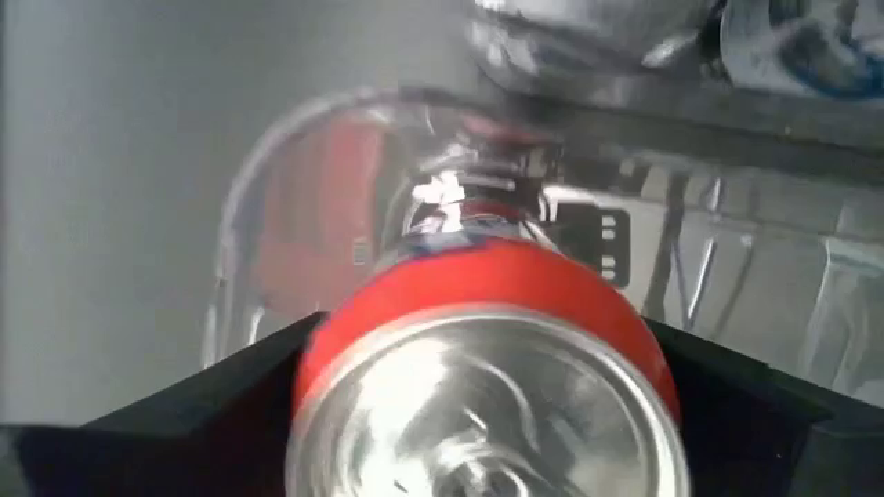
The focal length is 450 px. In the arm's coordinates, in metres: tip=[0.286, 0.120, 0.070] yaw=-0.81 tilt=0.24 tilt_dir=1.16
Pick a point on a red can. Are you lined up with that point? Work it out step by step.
Red can: pixel (482, 373)
Going straight down, the gripper lands at: (487, 330)
Gap right in the picture: about 0.000 m
Gap up in the picture: about 0.008 m, ignoring height (the point only appears below the landing spot because of the viewpoint)
Picture right, in the arm's axes = (cos(yaw), sin(yaw)) = (cos(-0.81), sin(-0.81)) = (0.689, -0.724)
Picture up, in the arm's axes = (-sin(yaw), cos(yaw)) = (0.724, 0.689)
Move = gap right * picture right + gap up * picture up = 0.000 * (0.689, -0.724) + 0.008 * (0.724, 0.689) = (0.006, 0.006) m
Goal = tip + move = (0.286, 0.120) + (0.006, 0.006) = (0.292, 0.126) m
Distance to move = sqrt(0.006^2 + 0.006^2) = 0.008 m
Lined up (within 0.02 m)? 0.008 < 0.02, so yes
